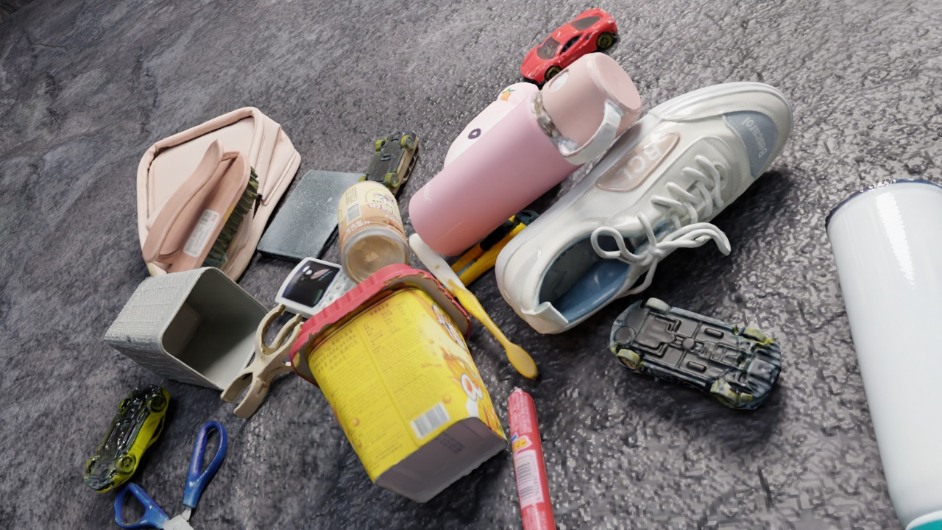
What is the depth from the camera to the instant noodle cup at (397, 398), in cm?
46.3
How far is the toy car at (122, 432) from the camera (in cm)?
62.2
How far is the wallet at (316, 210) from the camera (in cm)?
73.2
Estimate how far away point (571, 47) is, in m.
0.681
